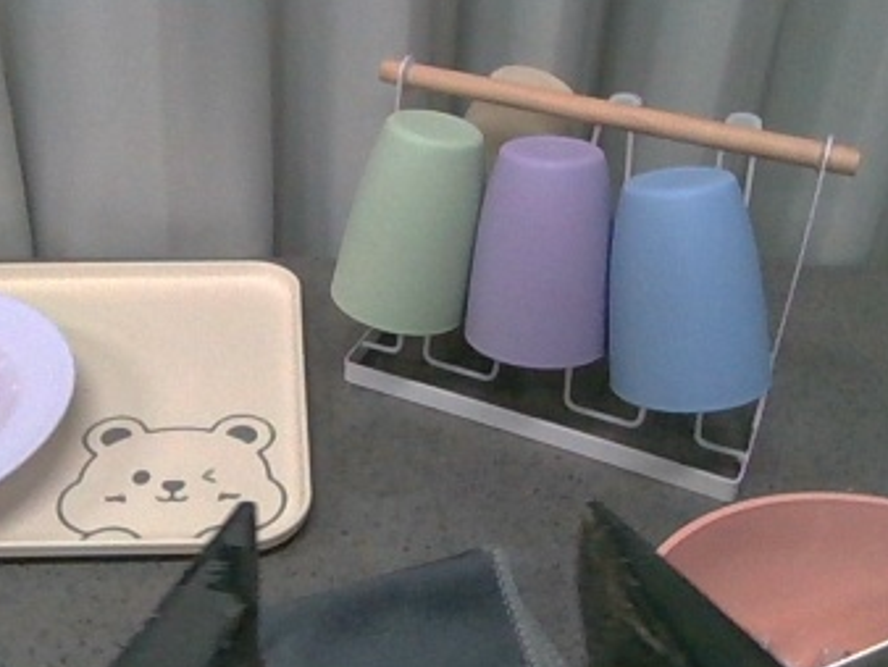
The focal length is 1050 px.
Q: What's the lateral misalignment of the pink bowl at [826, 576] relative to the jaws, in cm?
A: Right: 19.6 cm
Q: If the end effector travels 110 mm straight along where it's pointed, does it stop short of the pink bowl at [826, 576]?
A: Yes
